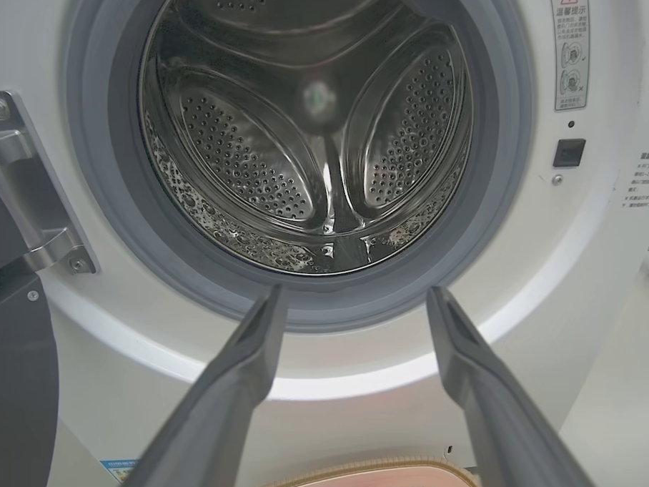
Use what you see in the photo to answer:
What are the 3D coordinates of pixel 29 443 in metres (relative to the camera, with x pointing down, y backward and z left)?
(0.137, -0.243, 0.202)

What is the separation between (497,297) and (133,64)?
0.37 meters

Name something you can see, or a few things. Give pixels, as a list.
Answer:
- drum (313, 131)

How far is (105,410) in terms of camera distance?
1.203 ft

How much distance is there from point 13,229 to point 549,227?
16.37 inches

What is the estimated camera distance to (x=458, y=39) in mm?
250

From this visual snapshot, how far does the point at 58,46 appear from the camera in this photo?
23.5cm

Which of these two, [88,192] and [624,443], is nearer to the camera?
[88,192]

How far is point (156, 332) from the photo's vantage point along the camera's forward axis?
0.35 meters

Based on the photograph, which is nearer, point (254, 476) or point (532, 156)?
point (532, 156)

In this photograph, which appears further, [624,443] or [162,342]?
[624,443]

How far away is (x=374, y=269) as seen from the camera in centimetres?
35.6

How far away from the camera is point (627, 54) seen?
0.22m

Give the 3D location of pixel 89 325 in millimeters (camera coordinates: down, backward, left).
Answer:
(72, -318, 204)

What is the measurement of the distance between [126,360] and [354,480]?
0.898 ft

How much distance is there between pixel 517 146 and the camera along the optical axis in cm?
26.6

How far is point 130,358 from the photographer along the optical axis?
33.1cm

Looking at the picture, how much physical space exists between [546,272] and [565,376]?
0.482 ft
